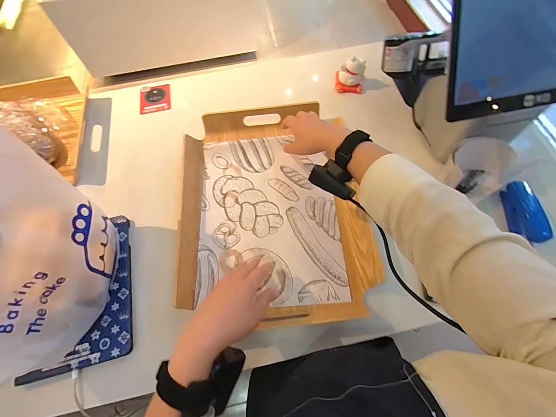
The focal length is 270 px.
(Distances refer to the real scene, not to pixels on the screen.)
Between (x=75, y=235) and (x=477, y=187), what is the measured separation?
686 mm

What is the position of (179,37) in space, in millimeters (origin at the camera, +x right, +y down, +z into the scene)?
(-698, -1212, 1943)

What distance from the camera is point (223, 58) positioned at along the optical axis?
85.10 inches

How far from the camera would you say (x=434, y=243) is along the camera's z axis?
10.73 inches

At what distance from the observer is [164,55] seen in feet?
6.692

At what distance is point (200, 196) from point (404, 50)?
1.620 feet

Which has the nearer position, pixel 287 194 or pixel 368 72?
pixel 287 194

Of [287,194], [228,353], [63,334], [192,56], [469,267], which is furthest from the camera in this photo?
[192,56]

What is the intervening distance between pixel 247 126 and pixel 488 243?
0.487 metres

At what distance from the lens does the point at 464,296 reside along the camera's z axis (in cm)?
24.2

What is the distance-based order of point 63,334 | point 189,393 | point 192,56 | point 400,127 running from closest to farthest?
point 189,393 < point 63,334 < point 400,127 < point 192,56

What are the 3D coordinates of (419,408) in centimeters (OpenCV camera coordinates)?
(11.1, 15.7, 21.6)

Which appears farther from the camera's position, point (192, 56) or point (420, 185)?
point (192, 56)

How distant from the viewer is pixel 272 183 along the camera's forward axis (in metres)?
0.549

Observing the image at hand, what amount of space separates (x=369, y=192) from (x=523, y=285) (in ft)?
0.583

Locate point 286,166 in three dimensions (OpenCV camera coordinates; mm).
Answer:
(17, -86, 566)

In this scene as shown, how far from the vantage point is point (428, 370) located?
0.267 meters

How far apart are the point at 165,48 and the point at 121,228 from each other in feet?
6.489

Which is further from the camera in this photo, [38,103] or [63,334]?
[38,103]

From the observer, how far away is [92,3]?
1.640m

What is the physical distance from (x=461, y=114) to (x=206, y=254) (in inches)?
19.75

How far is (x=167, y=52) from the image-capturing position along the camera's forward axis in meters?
2.029

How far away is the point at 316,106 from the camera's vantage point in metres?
0.583
